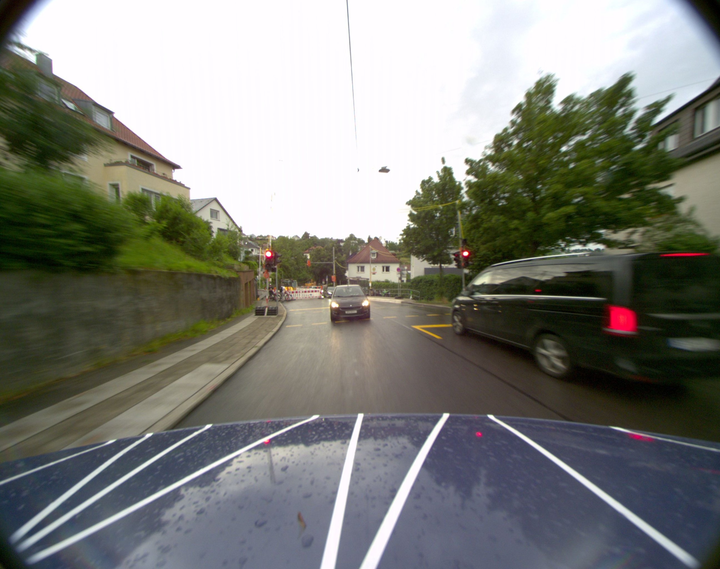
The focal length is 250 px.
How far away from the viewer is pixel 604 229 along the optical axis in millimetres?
8132

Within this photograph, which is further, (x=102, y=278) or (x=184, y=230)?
(x=184, y=230)

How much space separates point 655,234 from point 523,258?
4133 millimetres

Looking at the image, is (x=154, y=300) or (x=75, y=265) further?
(x=154, y=300)

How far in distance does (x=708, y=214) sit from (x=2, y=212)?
19.5 m

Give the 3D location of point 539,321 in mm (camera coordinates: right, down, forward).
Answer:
(2812, 546, 3994)

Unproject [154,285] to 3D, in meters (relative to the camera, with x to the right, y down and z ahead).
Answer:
(-5.08, -0.04, 6.20)

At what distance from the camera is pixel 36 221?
11.6 feet

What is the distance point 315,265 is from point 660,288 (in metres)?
46.8

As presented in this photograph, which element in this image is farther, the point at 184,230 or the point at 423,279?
the point at 423,279

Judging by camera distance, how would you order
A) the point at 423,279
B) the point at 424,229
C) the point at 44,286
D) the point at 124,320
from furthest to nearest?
the point at 423,279 → the point at 424,229 → the point at 124,320 → the point at 44,286

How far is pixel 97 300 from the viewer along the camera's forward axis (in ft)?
15.3

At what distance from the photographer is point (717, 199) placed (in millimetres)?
9702

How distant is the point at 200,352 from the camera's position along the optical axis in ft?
20.1

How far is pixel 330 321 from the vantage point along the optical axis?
34.3 ft

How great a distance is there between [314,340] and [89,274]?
4914mm

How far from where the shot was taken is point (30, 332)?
361 cm

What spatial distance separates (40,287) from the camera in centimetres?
379

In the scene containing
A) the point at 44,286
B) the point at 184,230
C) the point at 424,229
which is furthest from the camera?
the point at 424,229

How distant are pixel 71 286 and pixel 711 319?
888cm

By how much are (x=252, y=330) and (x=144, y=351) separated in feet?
11.5

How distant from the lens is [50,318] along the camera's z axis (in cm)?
387

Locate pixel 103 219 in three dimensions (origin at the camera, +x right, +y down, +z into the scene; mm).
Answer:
(-4333, -1134, 4244)
